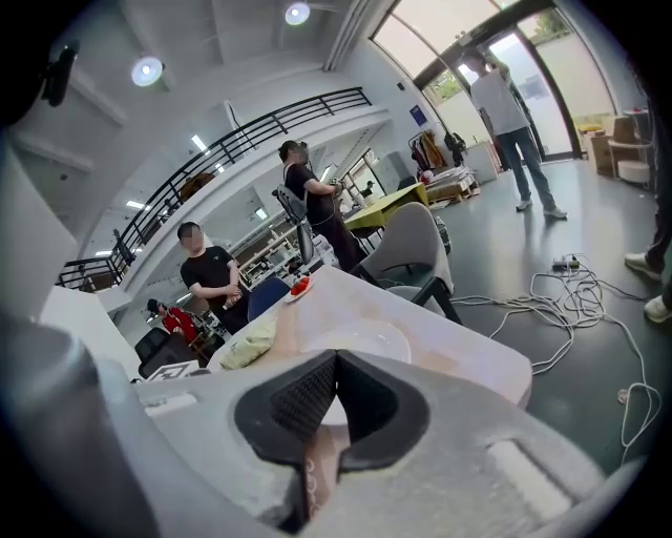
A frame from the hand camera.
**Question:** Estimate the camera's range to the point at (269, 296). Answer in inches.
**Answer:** Estimated at 41.3 inches.

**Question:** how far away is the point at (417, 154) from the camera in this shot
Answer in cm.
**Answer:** Close to 300.1 centimetres.

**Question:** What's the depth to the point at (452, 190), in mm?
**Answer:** I'd say 2363 millimetres.

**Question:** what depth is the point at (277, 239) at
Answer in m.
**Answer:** Estimated at 2.998 metres.

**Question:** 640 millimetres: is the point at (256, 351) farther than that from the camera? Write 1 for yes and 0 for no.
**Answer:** 0

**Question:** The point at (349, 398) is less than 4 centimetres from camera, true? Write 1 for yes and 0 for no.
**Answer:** 0

